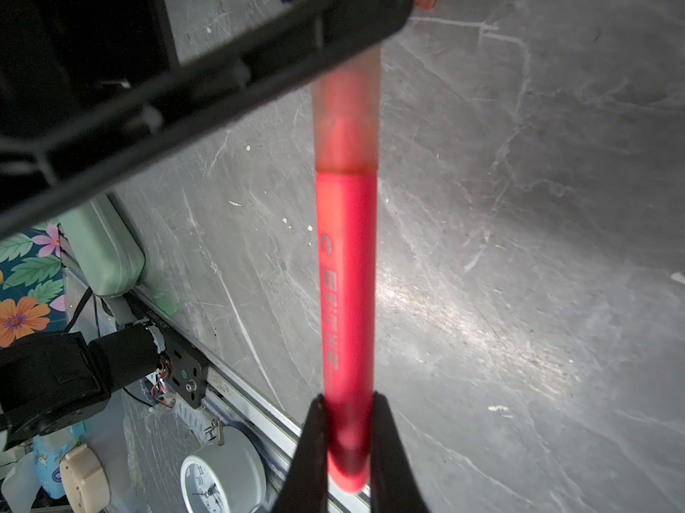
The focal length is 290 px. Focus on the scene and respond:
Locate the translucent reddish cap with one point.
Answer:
(347, 120)

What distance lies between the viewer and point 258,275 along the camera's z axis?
279 millimetres

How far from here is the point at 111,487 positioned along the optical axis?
604mm

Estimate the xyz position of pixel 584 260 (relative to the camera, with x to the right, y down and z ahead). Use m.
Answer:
(0.127, 0.002, 0.150)

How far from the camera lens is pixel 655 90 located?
12.4 cm

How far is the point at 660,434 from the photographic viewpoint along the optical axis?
0.148 metres

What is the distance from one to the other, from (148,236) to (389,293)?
1.082 ft

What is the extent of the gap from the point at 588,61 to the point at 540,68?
19 mm

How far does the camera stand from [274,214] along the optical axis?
10.01 inches

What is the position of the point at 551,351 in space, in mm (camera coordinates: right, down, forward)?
(120, 51, 166)

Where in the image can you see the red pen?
[345,289]

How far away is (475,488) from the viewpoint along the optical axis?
0.206m

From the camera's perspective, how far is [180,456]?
0.421m

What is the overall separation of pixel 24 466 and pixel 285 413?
2.445 feet

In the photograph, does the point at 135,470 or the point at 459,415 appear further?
the point at 135,470

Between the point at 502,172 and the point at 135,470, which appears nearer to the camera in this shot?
the point at 502,172

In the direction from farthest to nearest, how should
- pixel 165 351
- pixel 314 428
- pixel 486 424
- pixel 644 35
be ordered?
pixel 165 351, pixel 486 424, pixel 644 35, pixel 314 428

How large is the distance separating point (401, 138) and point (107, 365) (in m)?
0.386

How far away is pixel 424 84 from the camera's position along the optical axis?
0.172 metres
